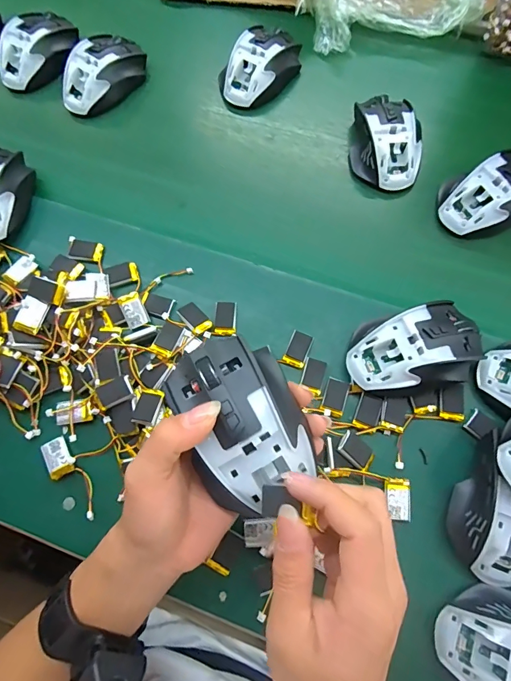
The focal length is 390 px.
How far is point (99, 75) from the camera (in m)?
0.453
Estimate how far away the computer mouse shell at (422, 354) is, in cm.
34.0
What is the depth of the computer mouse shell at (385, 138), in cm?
42.4
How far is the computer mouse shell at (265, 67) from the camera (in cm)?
46.5
